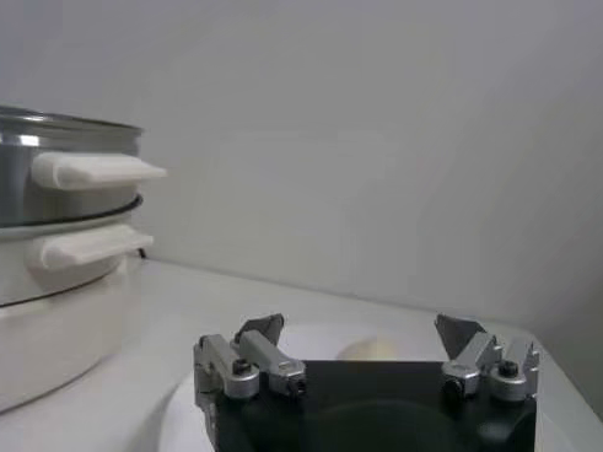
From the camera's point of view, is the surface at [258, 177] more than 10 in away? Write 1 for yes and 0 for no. 1
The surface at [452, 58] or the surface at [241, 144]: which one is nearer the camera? The surface at [452, 58] is nearer the lens.
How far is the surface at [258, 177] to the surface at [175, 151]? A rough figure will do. It's about 6 in.
